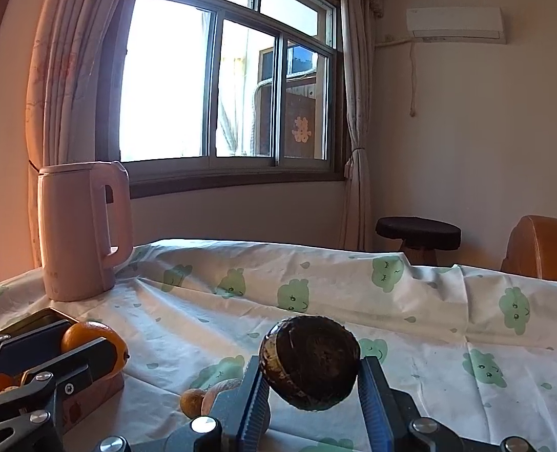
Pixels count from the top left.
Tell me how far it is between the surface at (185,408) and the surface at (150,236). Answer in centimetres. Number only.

119.4

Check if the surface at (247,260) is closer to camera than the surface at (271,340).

No.

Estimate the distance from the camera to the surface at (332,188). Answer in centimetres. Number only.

227.8

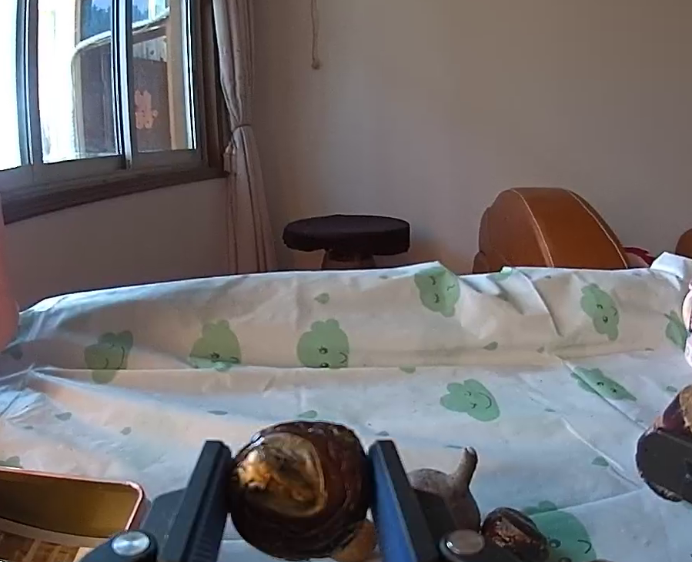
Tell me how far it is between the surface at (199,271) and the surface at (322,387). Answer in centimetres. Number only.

187.2

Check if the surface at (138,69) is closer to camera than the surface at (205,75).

Yes.

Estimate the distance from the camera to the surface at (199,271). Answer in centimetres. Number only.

210.3

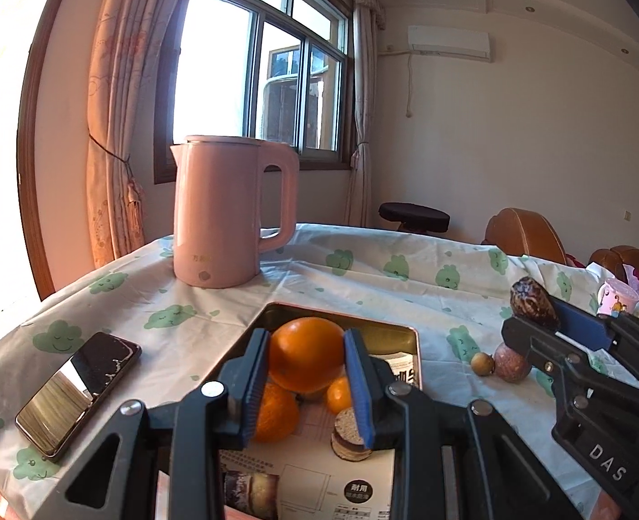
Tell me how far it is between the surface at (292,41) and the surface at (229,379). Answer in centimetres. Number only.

208.5

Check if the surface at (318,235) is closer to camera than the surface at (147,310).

No.

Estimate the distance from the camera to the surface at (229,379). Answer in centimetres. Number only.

8.2

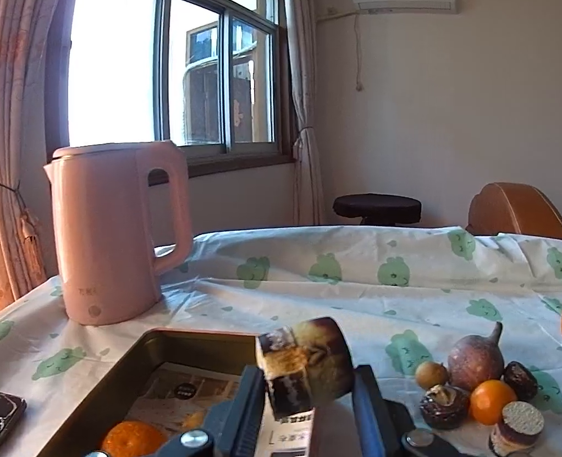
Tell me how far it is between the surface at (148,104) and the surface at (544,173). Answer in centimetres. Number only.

256.9

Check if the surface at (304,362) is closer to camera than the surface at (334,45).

Yes.

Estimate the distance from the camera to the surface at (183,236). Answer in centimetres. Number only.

41.5

